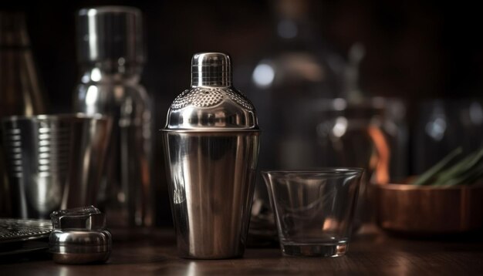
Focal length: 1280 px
(1) I'd like the distance from the camera to the drinking glass at pixel <314, 209>. Roughly is fine. Write numbers in words.
Solution: four feet
(2) Depth to the metal shaker in background at pixel <119, 103>, please. Roughly is fine. Write numbers in words.
Solution: five feet
(3) Where along the depth axis is the surface at <390, 214>, counting from the camera? Roughly is fine. Write numbers in words.
Solution: five feet
(4) If I'm looking through this camera, how far away is the small metal lid at pixel <211, 99>? Roughly is fine. Write numbers in words.
Solution: four feet
(5) depth from camera for the surface at <235, 223>
Roughly is fine. Write numbers in words.
Solution: four feet
